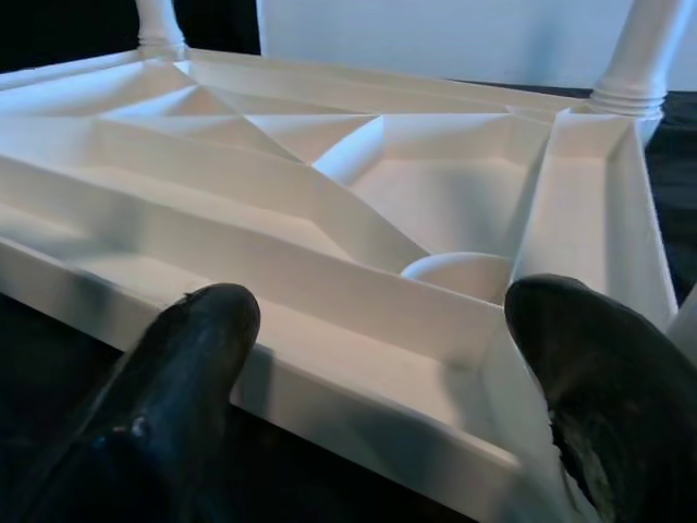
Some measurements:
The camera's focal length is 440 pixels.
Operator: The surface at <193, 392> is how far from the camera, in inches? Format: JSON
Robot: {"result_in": 2.6}
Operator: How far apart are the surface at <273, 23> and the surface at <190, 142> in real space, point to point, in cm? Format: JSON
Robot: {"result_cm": 42.3}
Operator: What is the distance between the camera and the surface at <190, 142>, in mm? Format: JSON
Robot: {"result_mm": 210}
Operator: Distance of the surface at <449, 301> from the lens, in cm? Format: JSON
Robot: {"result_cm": 12.1}
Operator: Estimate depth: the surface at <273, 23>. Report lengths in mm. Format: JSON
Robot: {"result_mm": 557}
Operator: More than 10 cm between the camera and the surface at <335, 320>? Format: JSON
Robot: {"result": true}
